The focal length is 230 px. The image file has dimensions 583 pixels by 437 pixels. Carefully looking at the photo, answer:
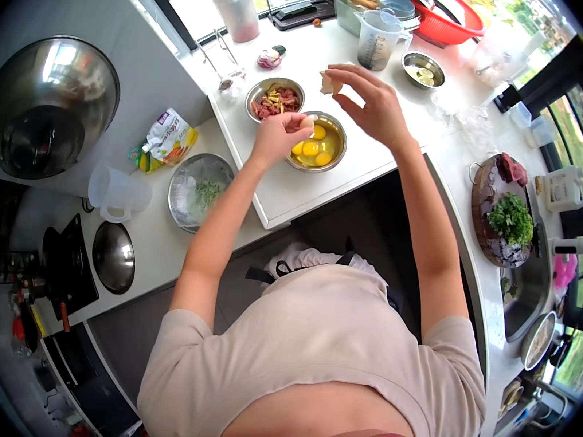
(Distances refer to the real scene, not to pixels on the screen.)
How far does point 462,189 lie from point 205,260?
2.047 feet

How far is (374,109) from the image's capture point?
23.6 cm

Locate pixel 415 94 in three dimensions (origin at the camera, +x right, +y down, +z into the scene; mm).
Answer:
(367, -366, 512)

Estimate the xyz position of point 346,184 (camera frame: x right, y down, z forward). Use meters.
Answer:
(0.125, -0.078, 0.498)

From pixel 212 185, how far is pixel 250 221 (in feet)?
0.492

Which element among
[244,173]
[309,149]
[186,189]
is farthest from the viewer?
[186,189]

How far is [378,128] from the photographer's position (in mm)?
254

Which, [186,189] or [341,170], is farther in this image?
[186,189]

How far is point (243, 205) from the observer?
0.361 metres

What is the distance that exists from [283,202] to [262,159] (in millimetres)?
173

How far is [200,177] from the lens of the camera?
0.606 m

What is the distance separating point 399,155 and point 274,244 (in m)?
1.050

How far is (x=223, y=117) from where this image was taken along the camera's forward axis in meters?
0.539

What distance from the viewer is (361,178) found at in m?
0.502

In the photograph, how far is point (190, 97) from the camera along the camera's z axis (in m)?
0.518

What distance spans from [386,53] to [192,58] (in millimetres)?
619

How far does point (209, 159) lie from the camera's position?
0.569m

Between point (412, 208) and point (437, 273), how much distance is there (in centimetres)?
10.7

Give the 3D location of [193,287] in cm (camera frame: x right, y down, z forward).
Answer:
(-14.2, 10.1, 29.3)

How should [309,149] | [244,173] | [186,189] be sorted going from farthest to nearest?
[186,189] > [309,149] > [244,173]

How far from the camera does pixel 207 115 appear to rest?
62.8 cm

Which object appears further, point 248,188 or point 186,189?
point 186,189
